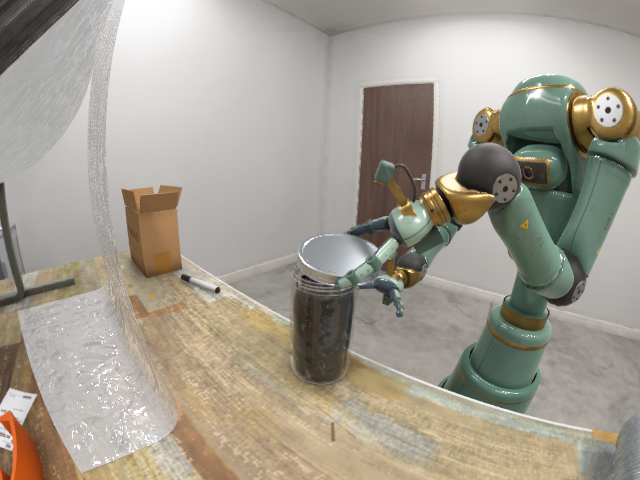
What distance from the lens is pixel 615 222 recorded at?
48.06 inches

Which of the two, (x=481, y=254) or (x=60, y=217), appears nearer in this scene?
(x=60, y=217)

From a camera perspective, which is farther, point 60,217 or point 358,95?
point 358,95

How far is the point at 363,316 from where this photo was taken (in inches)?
75.64

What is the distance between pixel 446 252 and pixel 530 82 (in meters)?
2.214

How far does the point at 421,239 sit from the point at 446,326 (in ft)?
6.089

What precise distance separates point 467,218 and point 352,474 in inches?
10.98

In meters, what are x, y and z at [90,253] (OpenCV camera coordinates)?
(-1.555, 0.091, 1.325)

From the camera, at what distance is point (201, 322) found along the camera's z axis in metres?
0.455

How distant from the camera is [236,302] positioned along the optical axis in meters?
0.544

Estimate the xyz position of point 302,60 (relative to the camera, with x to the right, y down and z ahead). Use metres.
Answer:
(-0.190, -1.947, 2.423)

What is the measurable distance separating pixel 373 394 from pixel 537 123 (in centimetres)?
51.2

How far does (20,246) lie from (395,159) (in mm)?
3199

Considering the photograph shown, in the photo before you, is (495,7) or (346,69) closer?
(495,7)

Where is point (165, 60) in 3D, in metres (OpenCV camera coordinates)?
(-1.134, -1.318, 1.403)

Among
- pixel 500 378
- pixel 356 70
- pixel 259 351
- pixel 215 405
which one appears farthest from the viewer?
pixel 356 70

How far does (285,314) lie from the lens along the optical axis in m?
1.903

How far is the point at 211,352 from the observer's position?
1.235ft

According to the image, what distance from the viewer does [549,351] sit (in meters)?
1.294

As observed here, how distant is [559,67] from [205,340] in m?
2.931

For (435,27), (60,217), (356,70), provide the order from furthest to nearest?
1. (356,70)
2. (435,27)
3. (60,217)

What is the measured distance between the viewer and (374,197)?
273.4 cm

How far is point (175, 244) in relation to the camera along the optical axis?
66.4 cm
